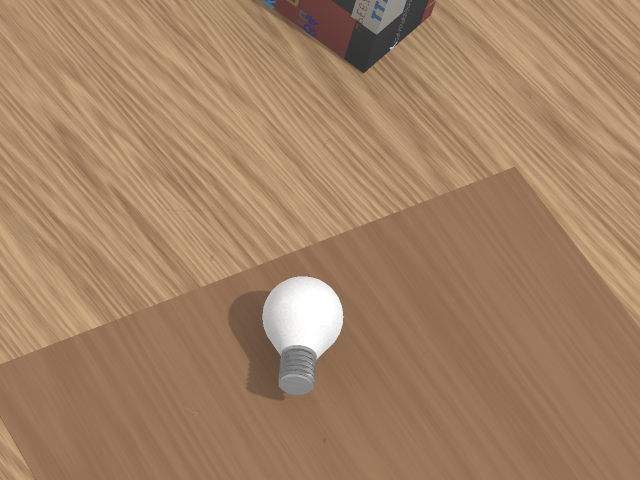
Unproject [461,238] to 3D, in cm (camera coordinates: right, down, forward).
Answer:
(6.0, -0.1, 77.7)

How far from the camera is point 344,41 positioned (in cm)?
81.8

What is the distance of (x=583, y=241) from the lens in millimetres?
790

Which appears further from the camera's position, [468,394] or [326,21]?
[326,21]

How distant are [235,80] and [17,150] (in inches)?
4.14

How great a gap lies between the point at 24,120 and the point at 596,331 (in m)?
0.254

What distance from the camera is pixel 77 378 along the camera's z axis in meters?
0.698

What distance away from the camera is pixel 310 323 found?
70.1 cm

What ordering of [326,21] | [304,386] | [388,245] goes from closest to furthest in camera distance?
1. [304,386]
2. [388,245]
3. [326,21]

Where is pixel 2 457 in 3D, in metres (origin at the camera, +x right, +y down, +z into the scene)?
(-0.116, 0.080, 0.672)

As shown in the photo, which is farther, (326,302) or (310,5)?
(310,5)

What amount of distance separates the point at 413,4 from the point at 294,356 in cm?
19.9

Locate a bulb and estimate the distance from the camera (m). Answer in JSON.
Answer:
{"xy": [301, 328], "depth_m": 0.701}

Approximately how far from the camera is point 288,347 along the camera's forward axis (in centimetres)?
70.1

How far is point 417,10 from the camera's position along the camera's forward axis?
830mm

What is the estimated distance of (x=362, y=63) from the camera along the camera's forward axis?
81.9 cm

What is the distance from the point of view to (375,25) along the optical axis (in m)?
0.799

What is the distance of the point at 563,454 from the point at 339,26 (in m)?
0.219
